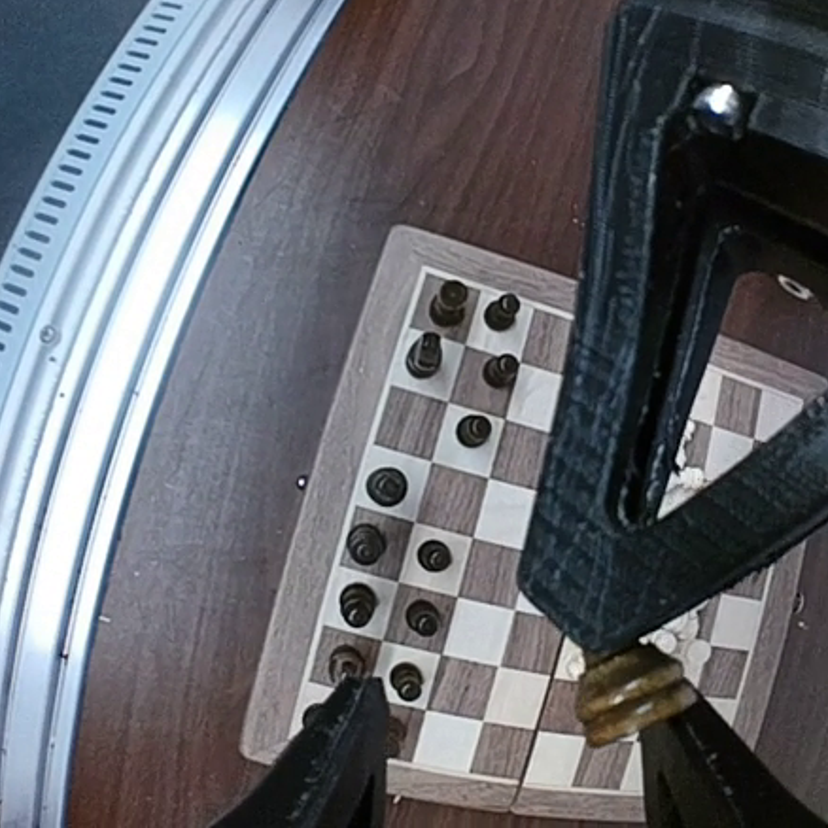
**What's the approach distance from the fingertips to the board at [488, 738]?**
12.8 centimeters

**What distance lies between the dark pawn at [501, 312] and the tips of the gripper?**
24.2 centimeters

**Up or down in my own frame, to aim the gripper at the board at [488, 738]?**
down

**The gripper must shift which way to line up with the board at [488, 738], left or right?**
left

